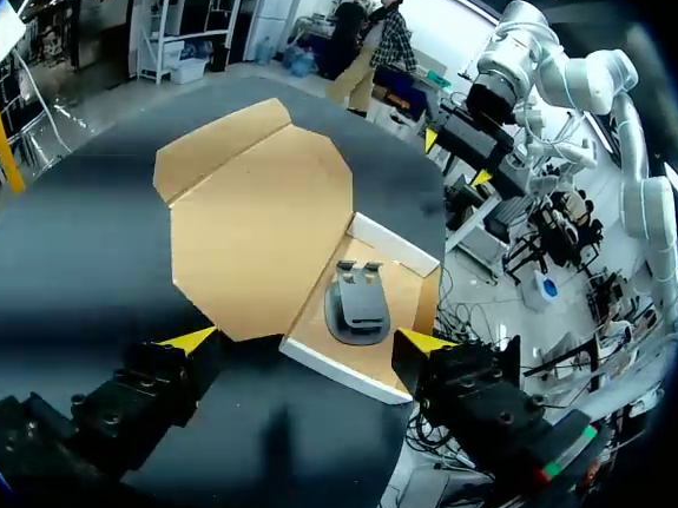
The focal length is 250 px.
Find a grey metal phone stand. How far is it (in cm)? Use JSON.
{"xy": [357, 318], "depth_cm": 25.1}
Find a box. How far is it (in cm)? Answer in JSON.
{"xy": [255, 186], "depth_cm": 21.3}
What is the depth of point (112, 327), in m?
0.183
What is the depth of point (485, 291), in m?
1.547
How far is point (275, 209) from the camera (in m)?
0.225
